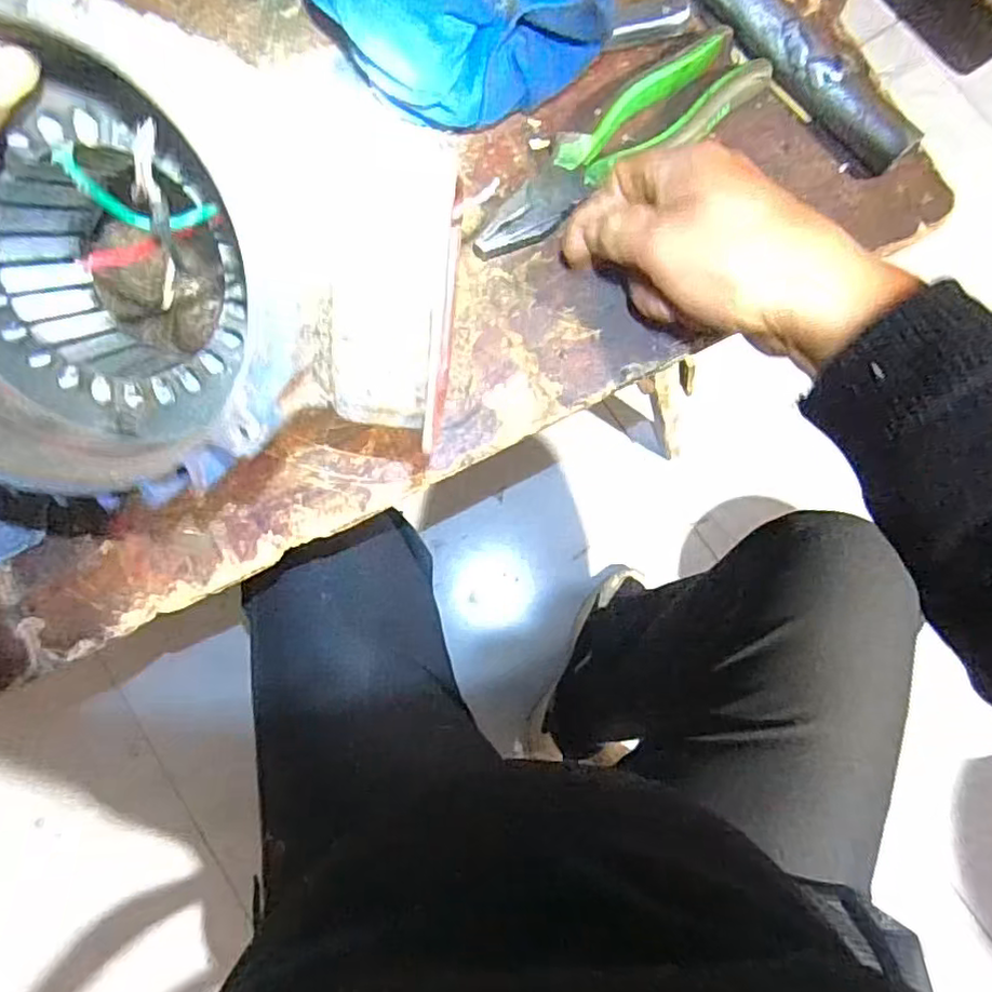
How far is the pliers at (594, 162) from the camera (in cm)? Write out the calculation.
Edge pixels: (472, 249), (769, 62)
Physical size parallel to the image plane ≈ 19.9 cm
Size in pixels = √((769 − 472)² + (249 − 62)²) = 351 px
Focal length ≈ 670 px
Distance from the camera = focal length × physical size / size in pixels = 670 × 19.9 / 351 = 38.0 cm
